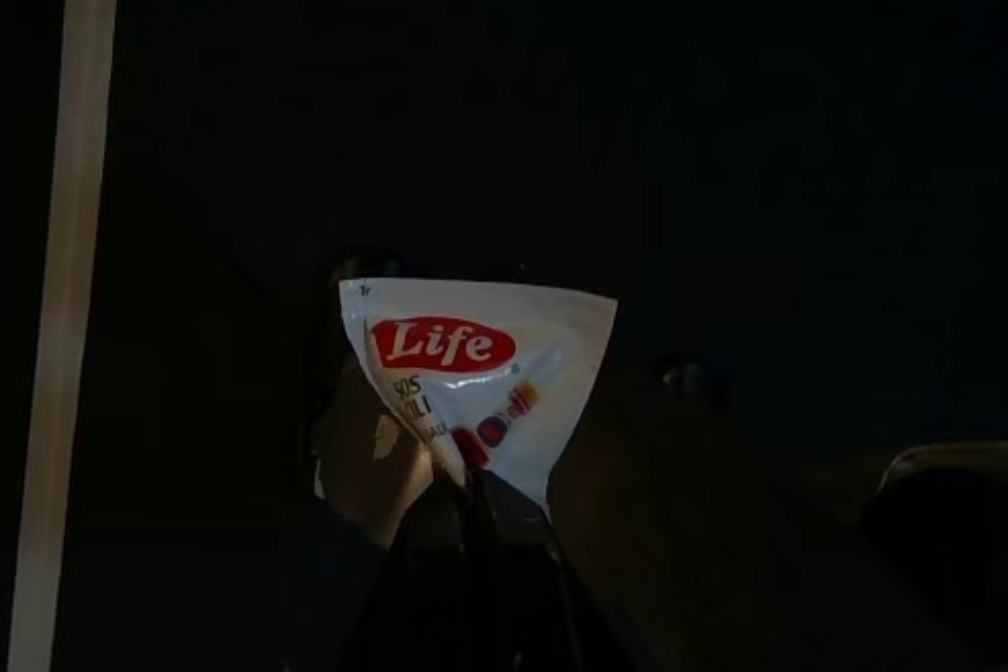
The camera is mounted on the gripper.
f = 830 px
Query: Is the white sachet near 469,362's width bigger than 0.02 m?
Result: yes
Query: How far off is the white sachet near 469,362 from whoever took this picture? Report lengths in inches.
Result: Roughly 5 in.
